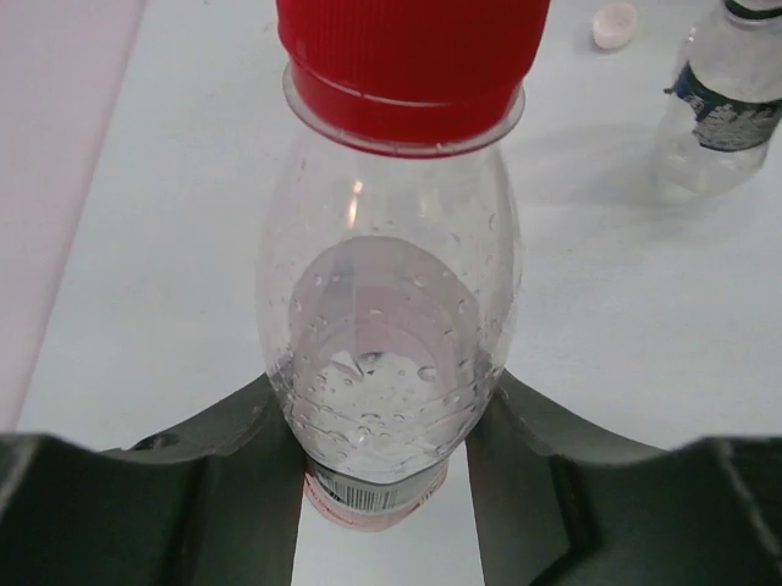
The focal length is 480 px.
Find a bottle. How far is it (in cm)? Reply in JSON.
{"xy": [723, 112], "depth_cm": 23.5}
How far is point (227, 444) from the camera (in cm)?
7.5
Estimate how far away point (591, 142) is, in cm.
35.7
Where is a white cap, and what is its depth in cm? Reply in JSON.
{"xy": [615, 23], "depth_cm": 36.9}
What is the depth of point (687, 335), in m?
0.296
